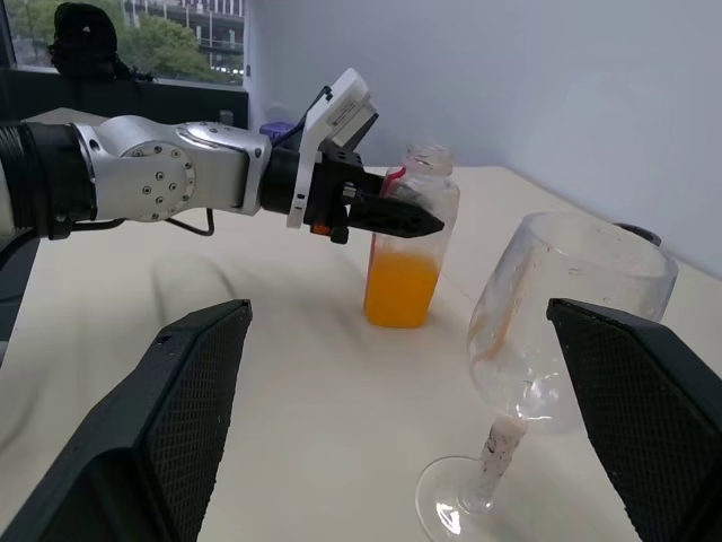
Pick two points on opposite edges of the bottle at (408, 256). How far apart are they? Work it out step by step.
Real size ~ 15.0 cm
Edges: (395, 326), (430, 145)
Size in the image = sqrt((430 - 395)**2 + (326 - 145)**2) = 184 px
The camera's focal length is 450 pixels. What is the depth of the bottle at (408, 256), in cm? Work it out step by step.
Depth = focal length * real size / size in the image = 450 * 15.0 / 184 = 36.7 cm
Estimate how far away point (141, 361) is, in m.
0.070
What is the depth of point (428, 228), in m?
0.334
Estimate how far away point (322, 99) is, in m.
0.309
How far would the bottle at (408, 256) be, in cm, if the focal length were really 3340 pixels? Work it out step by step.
Depth = focal length * real size / size in the image = 3340 * 15.0 / 184 = 272.3 cm
